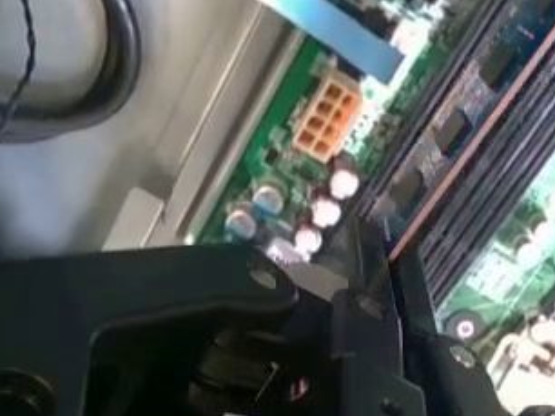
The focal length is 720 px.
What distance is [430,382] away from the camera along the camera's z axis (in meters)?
0.115

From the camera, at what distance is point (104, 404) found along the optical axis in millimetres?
93

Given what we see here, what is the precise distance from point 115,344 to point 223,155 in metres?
0.117

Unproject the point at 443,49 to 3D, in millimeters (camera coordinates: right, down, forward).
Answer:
(40, -37, 172)

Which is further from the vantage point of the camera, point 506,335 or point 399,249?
point 506,335

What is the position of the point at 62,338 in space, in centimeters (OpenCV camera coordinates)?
(-2.3, 1.4, 7.9)

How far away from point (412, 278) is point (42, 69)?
117 mm

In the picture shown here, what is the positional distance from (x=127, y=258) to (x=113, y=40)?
0.106m

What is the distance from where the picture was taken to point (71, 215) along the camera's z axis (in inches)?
8.43

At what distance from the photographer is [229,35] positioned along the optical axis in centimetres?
19.2

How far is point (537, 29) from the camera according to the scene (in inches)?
6.25

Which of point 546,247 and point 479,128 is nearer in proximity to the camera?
point 479,128

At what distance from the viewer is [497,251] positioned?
0.638 feet

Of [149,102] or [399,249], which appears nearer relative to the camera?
[399,249]

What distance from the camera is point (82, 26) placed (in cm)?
19.6

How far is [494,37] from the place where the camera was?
0.168 meters

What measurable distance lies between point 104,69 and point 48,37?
0.017 meters
